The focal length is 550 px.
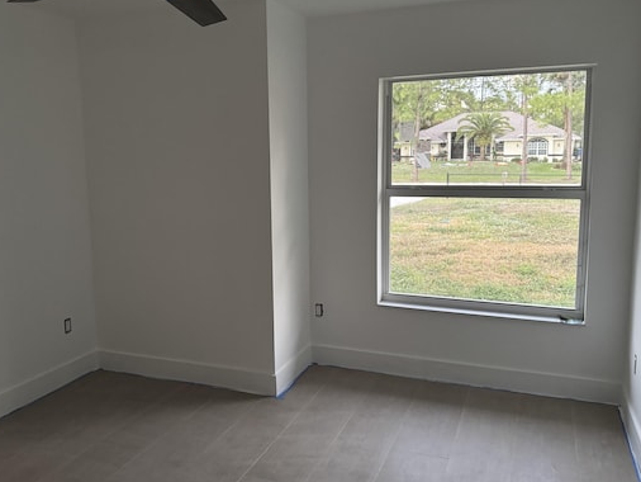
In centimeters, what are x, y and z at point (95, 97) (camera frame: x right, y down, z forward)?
(-153, -98, 367)

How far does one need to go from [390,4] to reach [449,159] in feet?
3.43

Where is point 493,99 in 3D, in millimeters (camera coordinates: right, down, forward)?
(1094, -896, 3481)

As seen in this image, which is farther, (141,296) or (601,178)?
(141,296)

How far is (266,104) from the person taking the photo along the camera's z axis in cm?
328

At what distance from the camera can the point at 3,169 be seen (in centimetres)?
320

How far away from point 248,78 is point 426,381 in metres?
2.28

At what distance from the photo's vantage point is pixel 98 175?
3.77 m

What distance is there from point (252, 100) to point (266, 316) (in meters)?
1.34

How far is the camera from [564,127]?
11.0 feet

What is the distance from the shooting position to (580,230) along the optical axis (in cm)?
339

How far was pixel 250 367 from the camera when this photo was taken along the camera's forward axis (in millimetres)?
3559

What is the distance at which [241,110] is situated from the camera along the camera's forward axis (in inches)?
131

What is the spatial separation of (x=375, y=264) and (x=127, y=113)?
196 centimetres

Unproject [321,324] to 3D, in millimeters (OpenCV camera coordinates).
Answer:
(3, 604, 4015)

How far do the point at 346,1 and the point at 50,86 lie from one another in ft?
6.45

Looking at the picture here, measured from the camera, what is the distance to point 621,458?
2.79m

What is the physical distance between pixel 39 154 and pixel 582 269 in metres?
3.47

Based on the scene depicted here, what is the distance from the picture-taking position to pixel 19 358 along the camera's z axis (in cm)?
336
